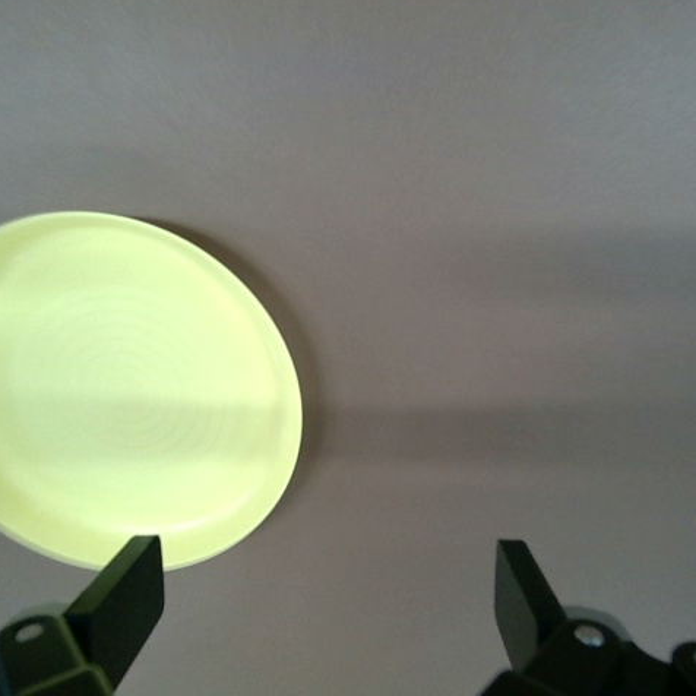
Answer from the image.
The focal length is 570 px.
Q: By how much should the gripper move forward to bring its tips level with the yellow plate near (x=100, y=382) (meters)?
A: Around 0.124 m.
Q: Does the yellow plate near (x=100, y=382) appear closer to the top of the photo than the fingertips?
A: Yes.
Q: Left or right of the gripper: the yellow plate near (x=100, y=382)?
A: Left.
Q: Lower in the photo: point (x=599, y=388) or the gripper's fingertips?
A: The gripper's fingertips.
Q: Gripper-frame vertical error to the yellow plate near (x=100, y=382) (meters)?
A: 0.028 m up.
